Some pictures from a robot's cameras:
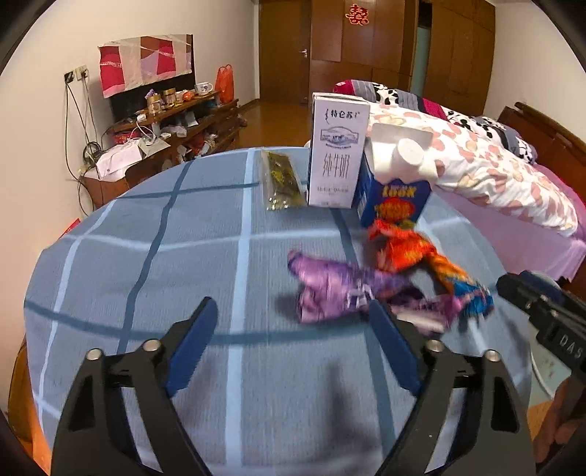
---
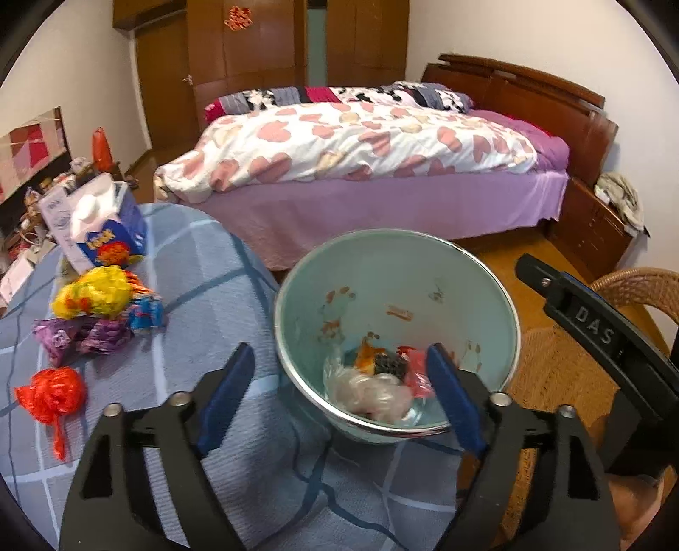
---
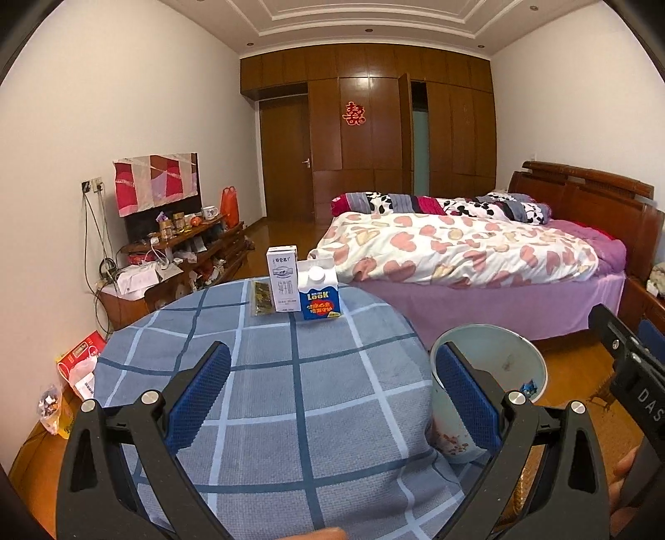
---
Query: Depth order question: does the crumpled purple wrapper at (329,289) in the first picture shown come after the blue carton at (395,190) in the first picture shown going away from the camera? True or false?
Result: false
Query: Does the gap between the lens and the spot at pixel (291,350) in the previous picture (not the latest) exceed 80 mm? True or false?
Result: true
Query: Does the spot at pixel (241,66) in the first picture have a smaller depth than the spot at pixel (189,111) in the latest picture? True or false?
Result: false
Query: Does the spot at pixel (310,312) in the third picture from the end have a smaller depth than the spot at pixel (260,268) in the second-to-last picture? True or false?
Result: true
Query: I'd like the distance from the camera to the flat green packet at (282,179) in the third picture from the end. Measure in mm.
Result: 280 mm
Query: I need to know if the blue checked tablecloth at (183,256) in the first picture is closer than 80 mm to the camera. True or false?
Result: false
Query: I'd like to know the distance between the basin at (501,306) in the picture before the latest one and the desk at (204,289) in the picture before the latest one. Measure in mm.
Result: 277 mm
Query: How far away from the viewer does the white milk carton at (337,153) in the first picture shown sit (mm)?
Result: 216 mm
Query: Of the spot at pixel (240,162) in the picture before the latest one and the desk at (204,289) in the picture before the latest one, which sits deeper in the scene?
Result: the spot at pixel (240,162) in the picture before the latest one
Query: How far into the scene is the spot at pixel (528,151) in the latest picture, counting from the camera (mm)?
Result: 2138 mm
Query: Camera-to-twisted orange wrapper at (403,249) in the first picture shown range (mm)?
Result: 179 mm
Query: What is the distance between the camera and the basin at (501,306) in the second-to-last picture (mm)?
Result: 222 mm
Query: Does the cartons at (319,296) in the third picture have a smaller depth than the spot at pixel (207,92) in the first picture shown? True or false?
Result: true
